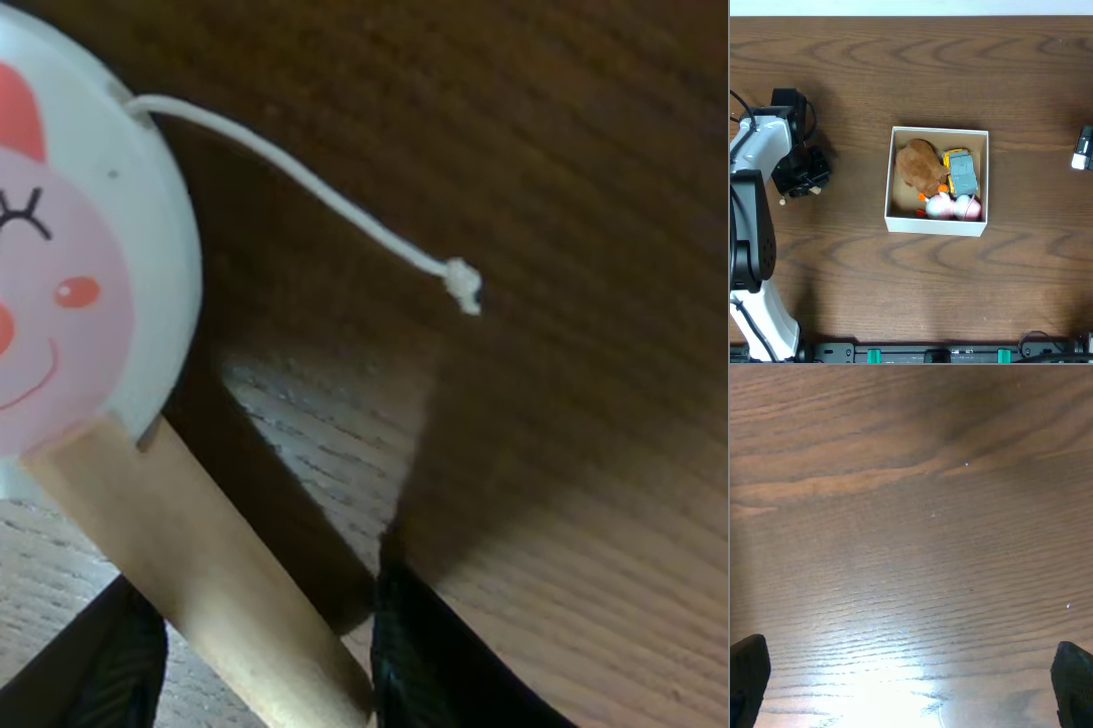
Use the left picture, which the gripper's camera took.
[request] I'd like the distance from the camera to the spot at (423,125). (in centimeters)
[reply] 6.5 centimeters
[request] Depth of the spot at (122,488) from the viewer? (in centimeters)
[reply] 6.5 centimeters
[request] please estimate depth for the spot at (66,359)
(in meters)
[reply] 0.056 meters
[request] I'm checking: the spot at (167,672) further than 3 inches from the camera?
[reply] yes
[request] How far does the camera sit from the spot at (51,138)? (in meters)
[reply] 0.048 meters
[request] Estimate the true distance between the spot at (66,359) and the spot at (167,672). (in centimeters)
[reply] 6.7 centimeters
